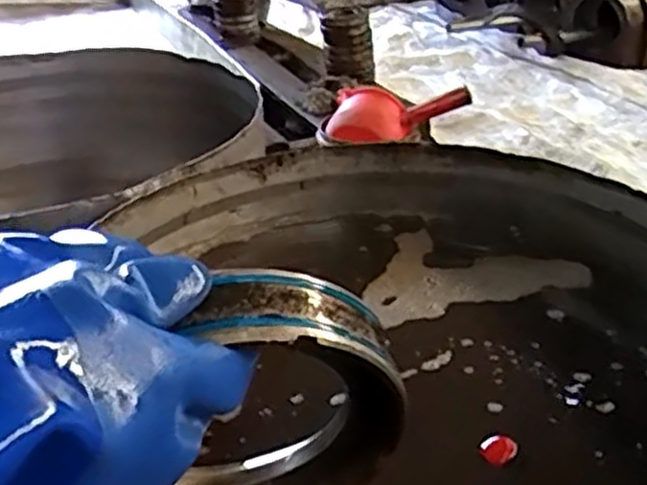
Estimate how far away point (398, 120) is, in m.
1.184
